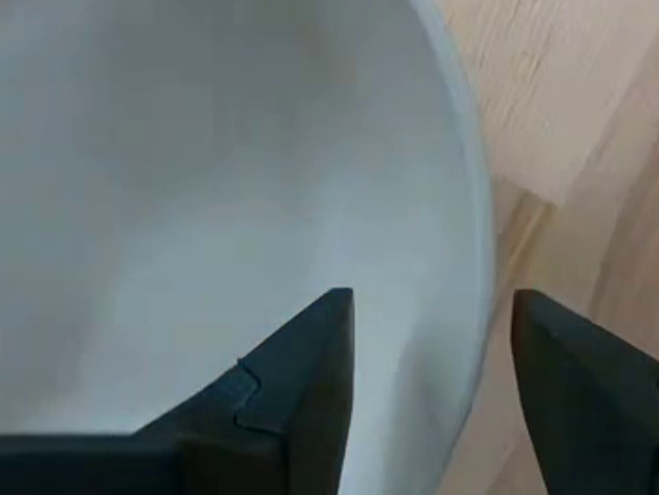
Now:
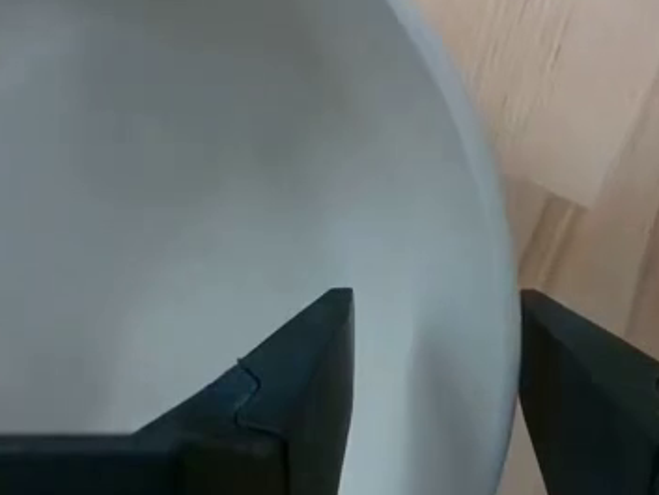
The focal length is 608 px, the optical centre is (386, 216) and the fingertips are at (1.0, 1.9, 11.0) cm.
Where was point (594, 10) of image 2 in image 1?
[574, 28]
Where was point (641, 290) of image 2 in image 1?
[600, 288]
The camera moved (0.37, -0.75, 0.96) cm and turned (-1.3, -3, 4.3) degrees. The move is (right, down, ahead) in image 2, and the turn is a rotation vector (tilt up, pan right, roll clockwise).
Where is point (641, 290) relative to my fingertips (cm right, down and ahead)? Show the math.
In image 1: (600, 288)
Lens distortion: small
Without the rotation = (600, 288) rotated by (1.3, 3, -4.3) degrees = (640, 258)
Disparity in y = 258 - 290 = -32 px
Pixels from centre = 258 - 216 = 42 px
Depth = (focal length * move down - pixels from centre * move ahead) / disparity = (608 * (-0.75) - 42 * 0.96) / (-32) = (-456 - 40.32) / (-32) = -496.32 / (-32) = 15.5 cm
Right of the camera = (x - centre x) * depth / focal length = (641 - 386) * 15.5 / 608 = 6.5 cm
Down from the camera = (y - centre y) * depth / focal length = (290 - 216) * 15.5 / 608 = 1.9 cm
Offset = (right, down, depth) - fingertips = (6.5, 1.9, 15.5) - (1.0, 1.9, 11.0) = (5.5, 0.0, 4.5) cm
Between the fingers? no
